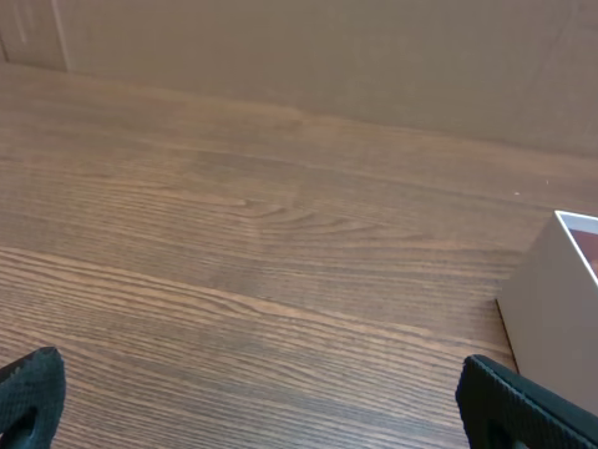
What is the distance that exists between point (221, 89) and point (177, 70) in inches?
2.74

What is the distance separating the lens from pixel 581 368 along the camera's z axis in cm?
23.5

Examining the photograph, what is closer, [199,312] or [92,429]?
[92,429]

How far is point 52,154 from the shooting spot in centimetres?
42.1

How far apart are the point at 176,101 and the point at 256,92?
0.117 metres

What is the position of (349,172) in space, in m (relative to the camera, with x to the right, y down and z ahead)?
(0.057, -0.060, 0.476)

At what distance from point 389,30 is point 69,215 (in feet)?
1.437

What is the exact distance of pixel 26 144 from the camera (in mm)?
430

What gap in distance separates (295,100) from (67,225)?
37.1 centimetres

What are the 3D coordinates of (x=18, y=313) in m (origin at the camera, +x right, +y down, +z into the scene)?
(-0.196, 0.062, 0.265)

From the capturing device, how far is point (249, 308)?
0.987 ft

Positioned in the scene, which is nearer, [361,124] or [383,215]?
[383,215]

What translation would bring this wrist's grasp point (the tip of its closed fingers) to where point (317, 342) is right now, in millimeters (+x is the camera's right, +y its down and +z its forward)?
(21, 49, 193)

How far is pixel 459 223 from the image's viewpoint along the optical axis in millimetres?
427

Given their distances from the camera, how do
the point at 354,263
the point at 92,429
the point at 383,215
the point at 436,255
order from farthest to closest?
the point at 383,215, the point at 436,255, the point at 354,263, the point at 92,429

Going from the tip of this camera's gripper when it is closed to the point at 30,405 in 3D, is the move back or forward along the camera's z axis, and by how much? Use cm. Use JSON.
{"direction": "back", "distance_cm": 1.8}

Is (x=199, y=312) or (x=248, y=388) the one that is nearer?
(x=248, y=388)

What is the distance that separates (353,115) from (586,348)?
43.7 centimetres

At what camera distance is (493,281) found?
366 millimetres

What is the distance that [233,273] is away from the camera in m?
0.327

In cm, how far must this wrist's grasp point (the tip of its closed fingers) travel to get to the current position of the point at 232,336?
19.4

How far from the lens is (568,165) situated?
0.570 metres

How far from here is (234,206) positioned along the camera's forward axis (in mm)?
396

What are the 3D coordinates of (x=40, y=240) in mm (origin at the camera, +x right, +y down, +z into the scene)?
(-217, 13, 322)

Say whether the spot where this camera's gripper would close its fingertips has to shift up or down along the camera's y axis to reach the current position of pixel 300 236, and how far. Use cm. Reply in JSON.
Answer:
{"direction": "up", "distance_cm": 2.3}

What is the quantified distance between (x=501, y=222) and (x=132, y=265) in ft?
1.205

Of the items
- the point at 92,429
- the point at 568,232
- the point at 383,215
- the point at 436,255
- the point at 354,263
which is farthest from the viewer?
the point at 383,215
